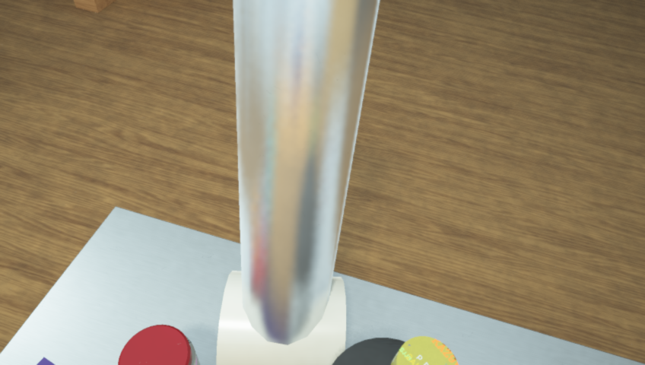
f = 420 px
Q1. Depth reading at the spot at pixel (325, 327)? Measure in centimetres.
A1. 37.3

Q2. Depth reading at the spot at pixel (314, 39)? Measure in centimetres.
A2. 20.4

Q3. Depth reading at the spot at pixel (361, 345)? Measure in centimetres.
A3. 26.9

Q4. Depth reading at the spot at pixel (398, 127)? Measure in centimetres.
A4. 187.1

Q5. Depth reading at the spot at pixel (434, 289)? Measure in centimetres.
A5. 136.4

